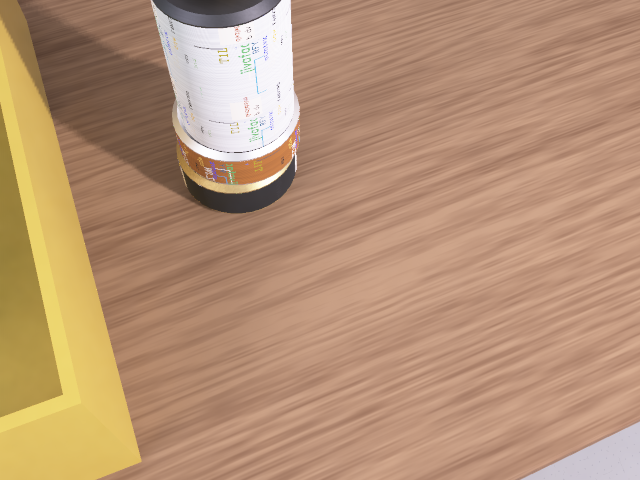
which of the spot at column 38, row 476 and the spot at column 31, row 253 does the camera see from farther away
spot at column 31, row 253
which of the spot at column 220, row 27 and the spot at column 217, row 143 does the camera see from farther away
spot at column 217, row 143
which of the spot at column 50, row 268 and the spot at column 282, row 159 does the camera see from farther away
spot at column 282, row 159
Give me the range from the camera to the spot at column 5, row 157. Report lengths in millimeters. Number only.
505
